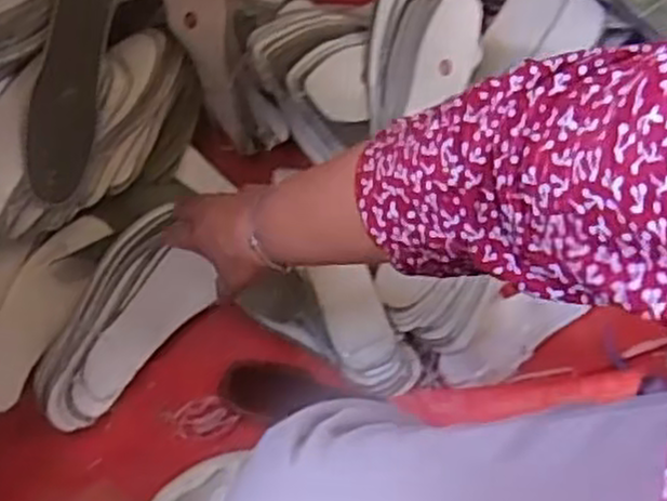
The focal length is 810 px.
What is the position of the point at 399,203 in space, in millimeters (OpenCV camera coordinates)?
(35, -25, 443)

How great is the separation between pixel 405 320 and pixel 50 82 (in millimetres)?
388

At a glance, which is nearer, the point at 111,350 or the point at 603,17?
the point at 111,350

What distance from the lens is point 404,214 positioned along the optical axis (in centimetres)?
44.2

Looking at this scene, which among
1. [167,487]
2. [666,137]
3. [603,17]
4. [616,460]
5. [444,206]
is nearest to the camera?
[666,137]

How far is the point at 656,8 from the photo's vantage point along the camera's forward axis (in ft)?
2.784

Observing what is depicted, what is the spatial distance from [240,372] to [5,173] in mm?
285

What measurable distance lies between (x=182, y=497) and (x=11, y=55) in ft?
1.359

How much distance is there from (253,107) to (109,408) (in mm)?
319

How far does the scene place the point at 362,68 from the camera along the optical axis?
802mm

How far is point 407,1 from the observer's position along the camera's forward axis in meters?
0.805

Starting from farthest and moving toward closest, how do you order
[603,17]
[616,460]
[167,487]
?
[603,17]
[167,487]
[616,460]

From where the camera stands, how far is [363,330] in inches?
29.55

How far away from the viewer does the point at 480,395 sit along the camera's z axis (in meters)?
0.738

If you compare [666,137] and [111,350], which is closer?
[666,137]

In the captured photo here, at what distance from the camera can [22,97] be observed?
2.345 ft

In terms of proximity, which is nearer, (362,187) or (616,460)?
(616,460)

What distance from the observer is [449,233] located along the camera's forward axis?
42.7 cm

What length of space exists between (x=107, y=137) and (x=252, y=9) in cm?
18.8

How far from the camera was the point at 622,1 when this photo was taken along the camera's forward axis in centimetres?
86.3

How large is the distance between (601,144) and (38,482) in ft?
1.906

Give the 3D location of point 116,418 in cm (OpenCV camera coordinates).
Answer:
(-19.8, 15.3, 72.4)

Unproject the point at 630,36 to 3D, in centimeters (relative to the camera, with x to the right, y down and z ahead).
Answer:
(31.1, -22.6, 89.1)
